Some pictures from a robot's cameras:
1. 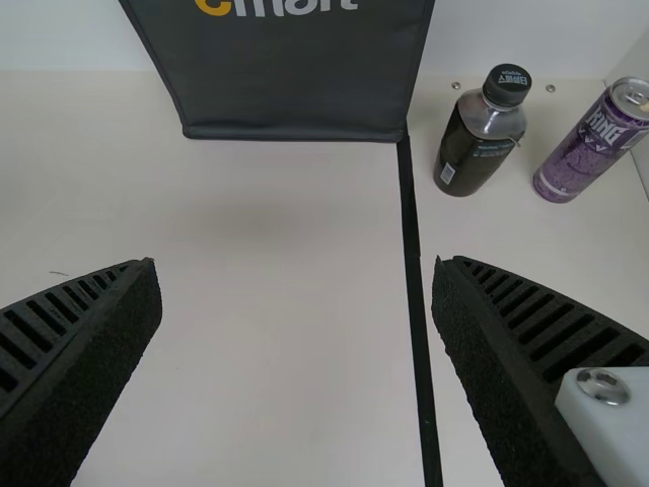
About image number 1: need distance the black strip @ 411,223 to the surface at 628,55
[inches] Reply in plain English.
The black strip @ 411,223 and the surface at 628,55 are 16.0 inches apart.
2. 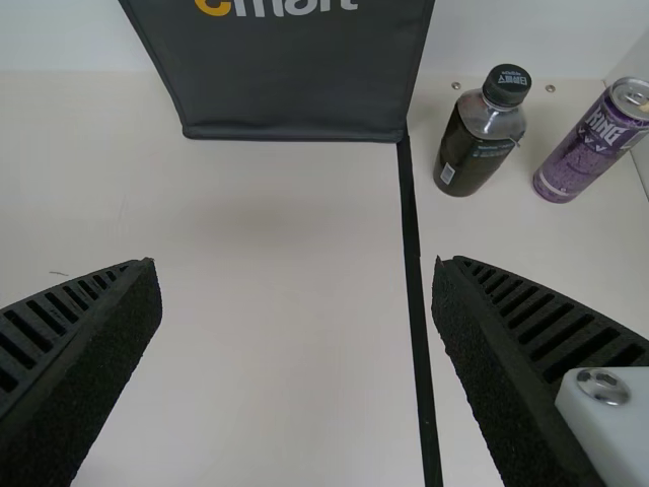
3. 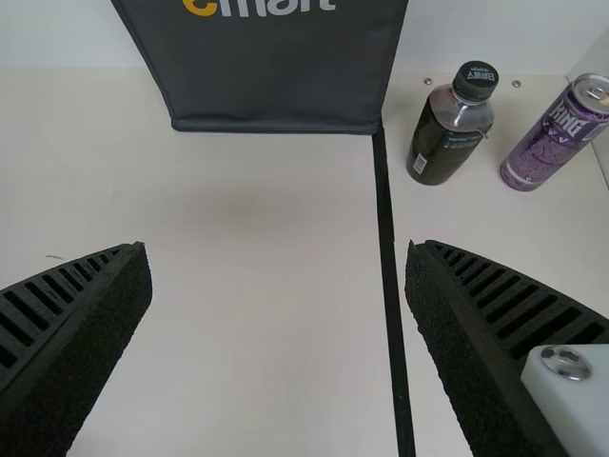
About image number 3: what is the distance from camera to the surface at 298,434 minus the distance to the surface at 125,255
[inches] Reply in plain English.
Subtracting the depth of the surface at 125,255 from that of the surface at 298,434 gives 11.1 inches.
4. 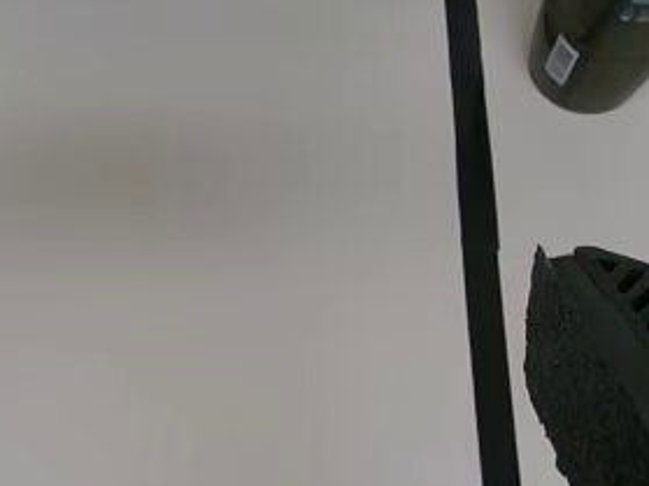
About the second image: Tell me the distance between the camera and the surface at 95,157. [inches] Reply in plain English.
The depth of the surface at 95,157 is 21.0 inches.
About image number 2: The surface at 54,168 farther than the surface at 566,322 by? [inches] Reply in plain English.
The additional distance from the camera to the surface at 54,168, beyond the surface at 566,322, is 17.5 inches.
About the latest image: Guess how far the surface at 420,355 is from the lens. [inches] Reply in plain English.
The distance from the camera to the surface at 420,355 is 17.9 inches.
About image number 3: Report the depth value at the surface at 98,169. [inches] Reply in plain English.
Looking through the camera, the surface at 98,169 is about 20.4 inches away.
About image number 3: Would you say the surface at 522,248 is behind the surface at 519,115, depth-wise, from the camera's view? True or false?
false
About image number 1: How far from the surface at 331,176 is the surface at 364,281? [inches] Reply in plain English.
As the crow flies, the surface at 364,281 to the surface at 331,176 is 5.9 inches.
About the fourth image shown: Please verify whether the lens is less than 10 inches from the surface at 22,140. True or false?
false
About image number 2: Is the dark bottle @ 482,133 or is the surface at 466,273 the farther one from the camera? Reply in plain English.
Comparing how far the dark bottle @ 482,133 and the surface at 466,273 are from the camera, the farther is the dark bottle @ 482,133.
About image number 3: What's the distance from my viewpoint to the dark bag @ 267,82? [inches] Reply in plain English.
Looking through the camera, the dark bag @ 267,82 is about 18.5 inches away.
